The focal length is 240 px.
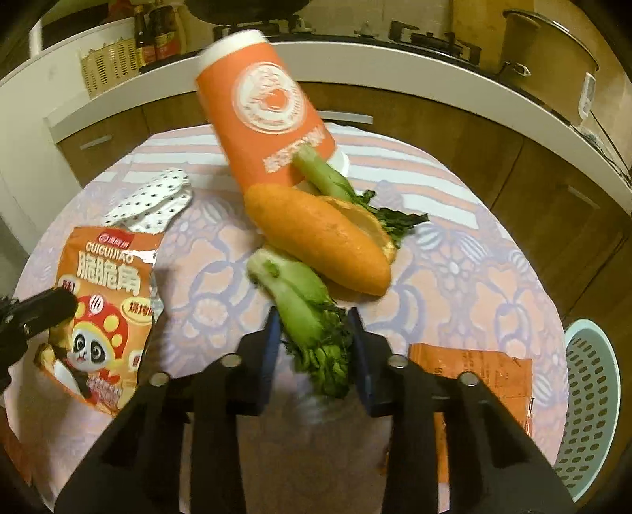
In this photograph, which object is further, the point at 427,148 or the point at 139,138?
the point at 139,138

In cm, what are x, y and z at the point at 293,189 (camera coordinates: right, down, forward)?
(-1.1, -3.4, 11.9)

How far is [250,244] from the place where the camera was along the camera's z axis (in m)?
0.157

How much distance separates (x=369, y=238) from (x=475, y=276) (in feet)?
0.300

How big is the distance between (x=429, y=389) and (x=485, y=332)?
0.093 meters

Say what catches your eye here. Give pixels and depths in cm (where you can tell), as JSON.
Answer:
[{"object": "dotted wrapper", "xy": [150, 202], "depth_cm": 15.4}, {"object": "bok choy stalk", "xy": [304, 304], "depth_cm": 11.0}, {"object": "floral tablecloth", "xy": [466, 277], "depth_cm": 14.2}, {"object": "perforated basket", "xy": [592, 395]}, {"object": "flat orange packet", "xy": [485, 367], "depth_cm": 9.5}, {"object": "tilted orange paper cup", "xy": [264, 115], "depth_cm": 11.2}]

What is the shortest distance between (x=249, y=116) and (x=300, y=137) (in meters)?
0.032

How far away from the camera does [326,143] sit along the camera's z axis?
5.54 inches

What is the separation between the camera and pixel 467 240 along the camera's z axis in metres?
0.160

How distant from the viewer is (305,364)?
0.342 ft

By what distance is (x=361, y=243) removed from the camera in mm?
110

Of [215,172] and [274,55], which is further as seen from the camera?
[215,172]

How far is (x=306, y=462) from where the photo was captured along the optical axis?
85 mm

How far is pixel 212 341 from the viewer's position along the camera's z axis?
0.119m

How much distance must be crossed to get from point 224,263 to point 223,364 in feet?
0.279

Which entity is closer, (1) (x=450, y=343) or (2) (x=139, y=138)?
(1) (x=450, y=343)

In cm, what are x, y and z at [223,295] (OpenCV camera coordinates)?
(-5.4, 2.2, 13.6)

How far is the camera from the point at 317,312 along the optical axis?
10.8 cm
